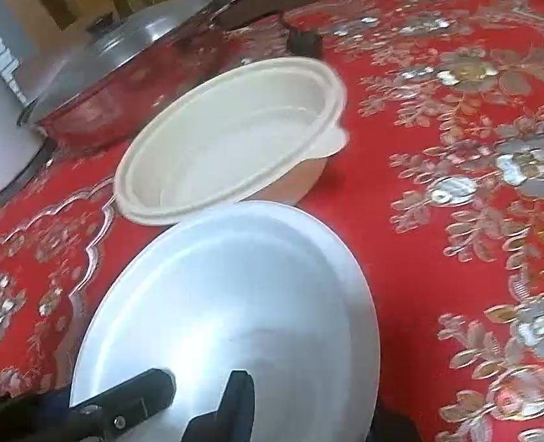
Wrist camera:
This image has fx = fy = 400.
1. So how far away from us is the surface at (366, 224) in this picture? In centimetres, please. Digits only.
19.6
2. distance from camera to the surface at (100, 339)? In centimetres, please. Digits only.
15.7
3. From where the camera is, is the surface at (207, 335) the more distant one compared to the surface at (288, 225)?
yes
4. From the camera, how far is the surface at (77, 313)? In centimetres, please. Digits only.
24.5
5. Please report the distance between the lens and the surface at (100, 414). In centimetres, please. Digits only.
12.3
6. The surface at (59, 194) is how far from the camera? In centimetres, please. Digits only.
39.1
